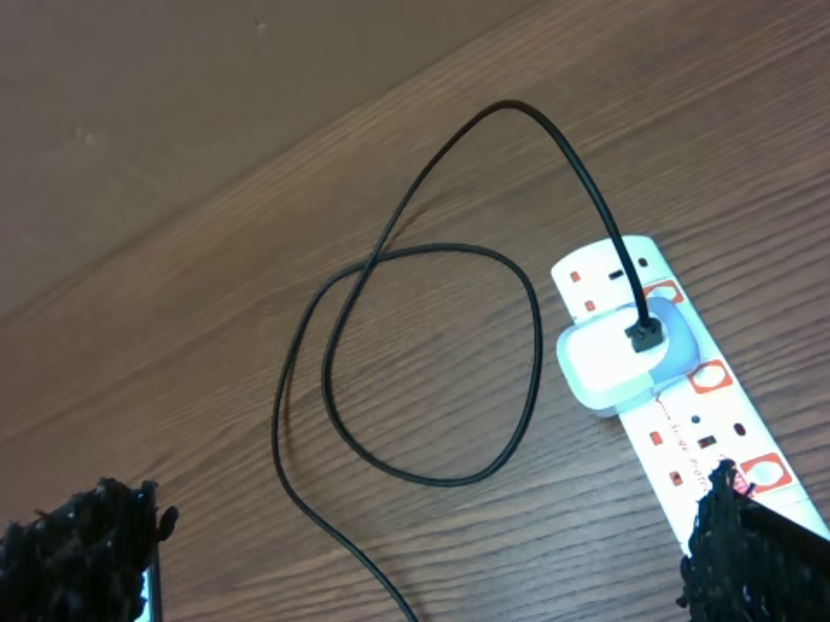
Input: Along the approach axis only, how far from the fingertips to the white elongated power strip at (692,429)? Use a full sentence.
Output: In the gripper's forward direction, the gap from the tips to the white elongated power strip at (692,429) measures 17.2 centimetres.
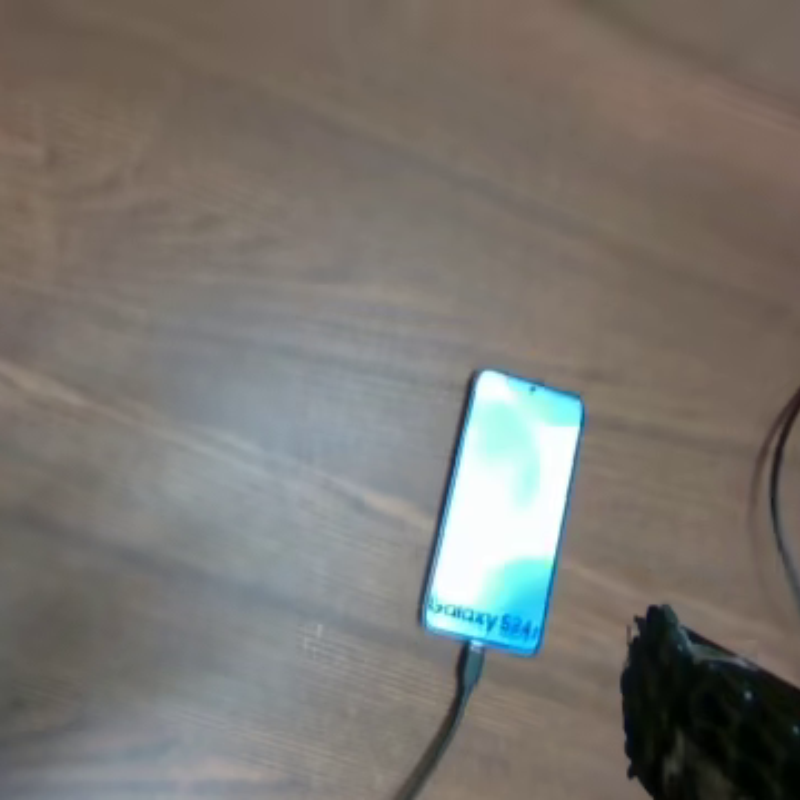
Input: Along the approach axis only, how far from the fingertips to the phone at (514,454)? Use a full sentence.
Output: In the gripper's forward direction, the gap from the tips to the phone at (514,454) measures 30.5 centimetres.
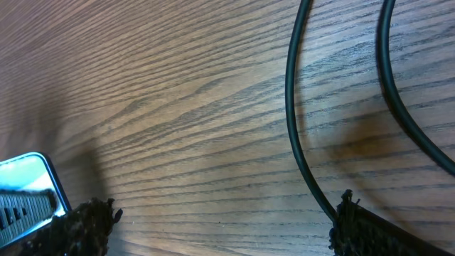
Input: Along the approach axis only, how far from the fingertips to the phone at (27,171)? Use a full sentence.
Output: In the gripper's forward direction, the gap from the tips to the phone at (27,171) measures 7.5 centimetres.
